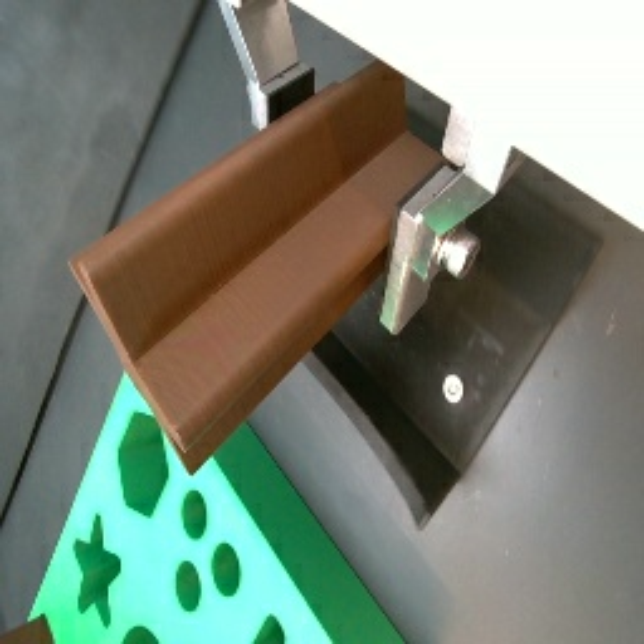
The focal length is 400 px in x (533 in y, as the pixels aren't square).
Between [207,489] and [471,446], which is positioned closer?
[471,446]

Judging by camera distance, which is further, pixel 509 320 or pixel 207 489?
pixel 207 489

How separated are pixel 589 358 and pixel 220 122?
0.905 feet

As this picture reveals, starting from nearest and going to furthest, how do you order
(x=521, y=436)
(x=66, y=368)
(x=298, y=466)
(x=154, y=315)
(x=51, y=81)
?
(x=154, y=315) < (x=521, y=436) < (x=298, y=466) < (x=51, y=81) < (x=66, y=368)

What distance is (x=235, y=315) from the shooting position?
0.364 feet

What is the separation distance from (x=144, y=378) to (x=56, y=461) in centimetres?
37.3

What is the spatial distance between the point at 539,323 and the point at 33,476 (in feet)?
1.565

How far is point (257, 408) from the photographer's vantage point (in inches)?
10.79

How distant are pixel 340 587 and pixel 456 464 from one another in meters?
0.081

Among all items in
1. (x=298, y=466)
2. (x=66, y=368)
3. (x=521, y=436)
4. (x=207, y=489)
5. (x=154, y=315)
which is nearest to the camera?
(x=154, y=315)

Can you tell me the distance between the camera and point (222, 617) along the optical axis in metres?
0.215

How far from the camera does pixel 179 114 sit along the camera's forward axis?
337mm

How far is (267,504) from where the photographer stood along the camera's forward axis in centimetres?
22.8

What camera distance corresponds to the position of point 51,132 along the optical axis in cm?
33.2

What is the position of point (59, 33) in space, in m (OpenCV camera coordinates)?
(-0.205, -0.175, 0.313)

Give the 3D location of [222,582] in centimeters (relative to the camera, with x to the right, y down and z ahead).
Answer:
(-5.2, 11.0, 22.4)

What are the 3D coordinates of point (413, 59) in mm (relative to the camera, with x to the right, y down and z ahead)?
(20, -41, 80)

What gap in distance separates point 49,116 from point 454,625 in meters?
0.407

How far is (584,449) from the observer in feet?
0.594

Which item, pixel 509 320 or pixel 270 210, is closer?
pixel 270 210

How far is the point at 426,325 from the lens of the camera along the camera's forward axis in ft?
0.703

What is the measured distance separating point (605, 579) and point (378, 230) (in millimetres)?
160

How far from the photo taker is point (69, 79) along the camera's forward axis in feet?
1.061
